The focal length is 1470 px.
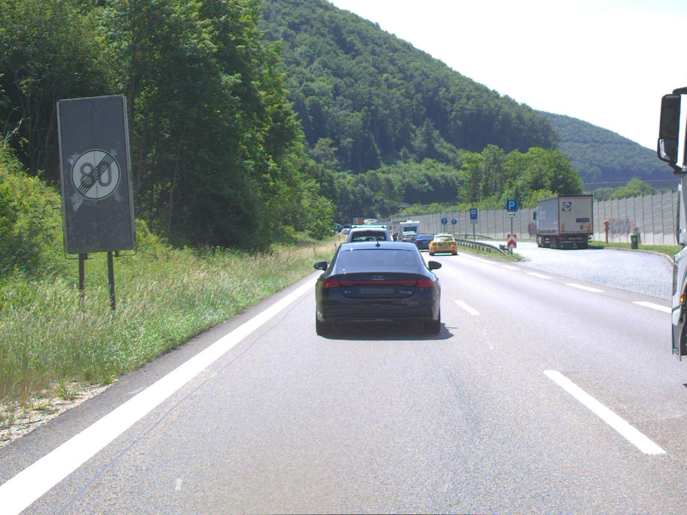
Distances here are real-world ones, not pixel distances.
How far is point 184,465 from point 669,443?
3630 millimetres

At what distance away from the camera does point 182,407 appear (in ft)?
42.2

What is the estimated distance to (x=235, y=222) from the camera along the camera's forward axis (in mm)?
65505

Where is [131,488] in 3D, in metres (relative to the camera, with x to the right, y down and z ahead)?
(-1.26, 1.37, 8.78)

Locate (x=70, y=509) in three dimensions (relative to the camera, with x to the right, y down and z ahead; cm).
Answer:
(-150, 137, 809)

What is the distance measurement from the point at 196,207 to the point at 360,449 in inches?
2188

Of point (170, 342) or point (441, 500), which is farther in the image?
point (170, 342)

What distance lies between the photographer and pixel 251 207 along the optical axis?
65951 millimetres

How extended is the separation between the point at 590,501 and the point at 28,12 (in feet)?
204

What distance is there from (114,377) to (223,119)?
50987 millimetres

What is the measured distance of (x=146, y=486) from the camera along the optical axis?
8.85 metres

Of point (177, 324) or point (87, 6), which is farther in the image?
point (87, 6)

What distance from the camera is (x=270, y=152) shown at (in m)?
70.9

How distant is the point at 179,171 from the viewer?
6648 cm

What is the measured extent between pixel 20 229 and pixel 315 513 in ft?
71.4

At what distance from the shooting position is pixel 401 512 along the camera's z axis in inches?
319

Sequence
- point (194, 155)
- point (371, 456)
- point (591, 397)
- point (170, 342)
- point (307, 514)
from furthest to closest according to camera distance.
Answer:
point (194, 155) → point (170, 342) → point (591, 397) → point (371, 456) → point (307, 514)

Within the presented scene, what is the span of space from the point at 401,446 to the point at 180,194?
56.7 m

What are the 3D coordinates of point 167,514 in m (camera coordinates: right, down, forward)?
(-0.95, 1.38, 7.97)

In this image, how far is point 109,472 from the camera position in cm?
938

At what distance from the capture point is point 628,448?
10.6 metres

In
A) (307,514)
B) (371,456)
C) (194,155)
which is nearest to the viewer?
(307,514)

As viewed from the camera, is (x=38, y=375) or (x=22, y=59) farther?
(x=22, y=59)
